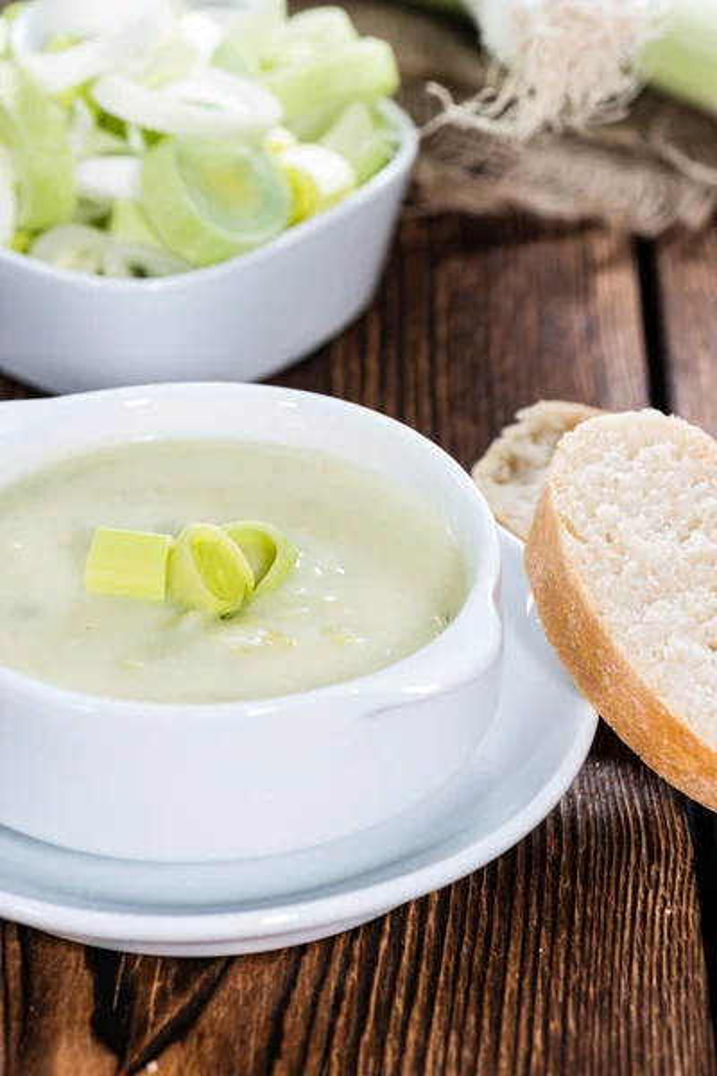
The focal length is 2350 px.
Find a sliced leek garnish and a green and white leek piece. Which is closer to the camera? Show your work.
Sliced leek garnish: at (192, 565), depth ≈ 43.1 cm
Green and white leek piece: at (192, 104), depth ≈ 59.4 cm
Comparison: 43.1 < 59.4
Answer: sliced leek garnish
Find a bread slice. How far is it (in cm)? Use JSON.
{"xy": [526, 459], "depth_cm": 55.2}
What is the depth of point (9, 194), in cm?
57.6
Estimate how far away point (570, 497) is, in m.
0.48
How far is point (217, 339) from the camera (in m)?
0.58
